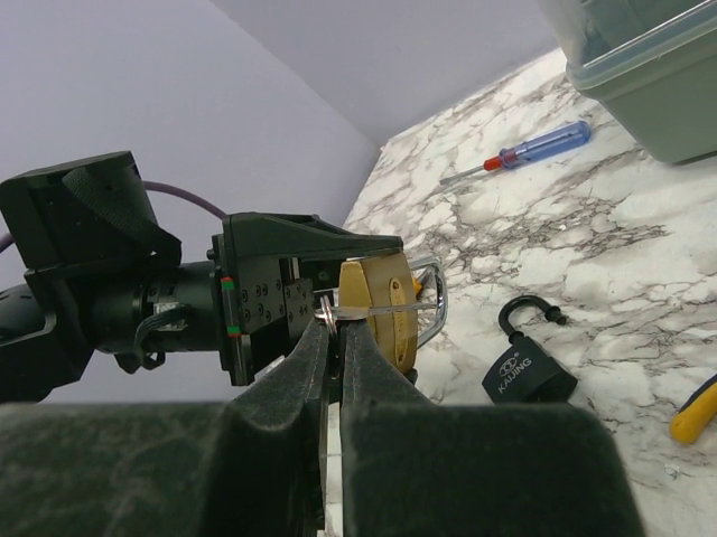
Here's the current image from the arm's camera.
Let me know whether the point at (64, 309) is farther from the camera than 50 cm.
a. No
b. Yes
a
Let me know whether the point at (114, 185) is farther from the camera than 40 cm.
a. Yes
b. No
b
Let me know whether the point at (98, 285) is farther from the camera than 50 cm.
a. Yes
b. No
b
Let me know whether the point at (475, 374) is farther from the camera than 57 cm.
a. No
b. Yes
a
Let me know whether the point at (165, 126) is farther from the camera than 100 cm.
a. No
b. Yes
a
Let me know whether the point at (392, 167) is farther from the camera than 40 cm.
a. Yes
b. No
a
